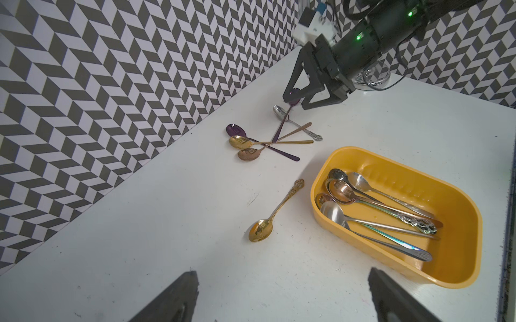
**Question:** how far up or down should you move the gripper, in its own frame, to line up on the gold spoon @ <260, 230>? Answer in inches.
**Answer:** 6.1 in down

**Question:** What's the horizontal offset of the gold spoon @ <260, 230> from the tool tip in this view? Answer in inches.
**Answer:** 0.6 in to the left

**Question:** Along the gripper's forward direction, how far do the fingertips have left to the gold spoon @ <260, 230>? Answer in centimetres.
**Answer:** 18.7 cm

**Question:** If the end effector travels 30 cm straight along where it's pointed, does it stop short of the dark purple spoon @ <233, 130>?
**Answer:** yes

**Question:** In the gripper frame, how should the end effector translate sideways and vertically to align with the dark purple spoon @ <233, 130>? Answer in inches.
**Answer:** 3.7 in to the left, 1.6 in down

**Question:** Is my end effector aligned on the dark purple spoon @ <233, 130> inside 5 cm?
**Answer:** no

